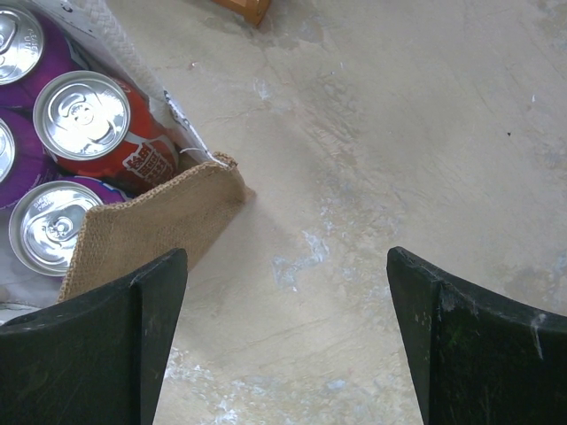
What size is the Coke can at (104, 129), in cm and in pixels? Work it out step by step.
Physical size ~ 10.6 cm
Edges: (34, 106), (177, 153)
Size in pixels = sqrt((177 - 34)**2 + (153 - 106)**2) = 151 px
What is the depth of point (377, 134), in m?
0.340
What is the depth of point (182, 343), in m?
0.305
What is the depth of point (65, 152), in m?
0.200
